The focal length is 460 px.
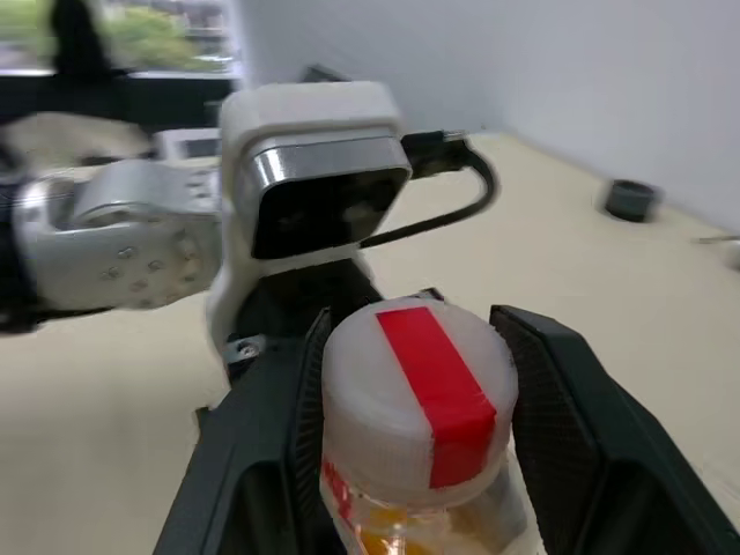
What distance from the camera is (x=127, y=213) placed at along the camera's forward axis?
19.4cm

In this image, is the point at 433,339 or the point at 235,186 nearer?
the point at 433,339

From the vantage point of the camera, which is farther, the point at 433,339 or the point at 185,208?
the point at 185,208

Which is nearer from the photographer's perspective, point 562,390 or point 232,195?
point 562,390

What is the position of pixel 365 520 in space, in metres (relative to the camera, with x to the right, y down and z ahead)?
(0.000, 0.056, 0.103)

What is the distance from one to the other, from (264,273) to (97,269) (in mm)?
92

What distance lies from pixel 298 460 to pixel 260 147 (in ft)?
0.264

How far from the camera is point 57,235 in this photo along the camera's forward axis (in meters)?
0.190

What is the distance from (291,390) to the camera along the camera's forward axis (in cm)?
7.0

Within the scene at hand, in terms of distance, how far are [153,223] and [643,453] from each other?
0.195 m

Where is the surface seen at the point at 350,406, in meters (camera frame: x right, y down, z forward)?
(-0.002, 0.022, 0.078)

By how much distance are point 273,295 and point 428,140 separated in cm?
7.5

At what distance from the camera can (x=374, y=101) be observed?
5.08 inches

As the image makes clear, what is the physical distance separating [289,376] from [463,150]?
119 millimetres

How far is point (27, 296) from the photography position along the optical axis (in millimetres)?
200

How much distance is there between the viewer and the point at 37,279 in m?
0.194

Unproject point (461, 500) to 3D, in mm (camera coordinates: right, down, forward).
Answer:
(18, 40, 82)

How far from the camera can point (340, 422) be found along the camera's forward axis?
80 millimetres

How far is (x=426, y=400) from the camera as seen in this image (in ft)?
0.251

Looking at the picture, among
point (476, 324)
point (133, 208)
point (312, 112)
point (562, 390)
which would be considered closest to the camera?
point (562, 390)

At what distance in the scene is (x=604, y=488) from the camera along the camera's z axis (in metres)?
0.060

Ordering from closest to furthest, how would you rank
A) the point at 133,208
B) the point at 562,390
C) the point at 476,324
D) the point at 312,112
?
the point at 562,390, the point at 476,324, the point at 312,112, the point at 133,208

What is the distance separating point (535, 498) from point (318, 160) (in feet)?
0.290
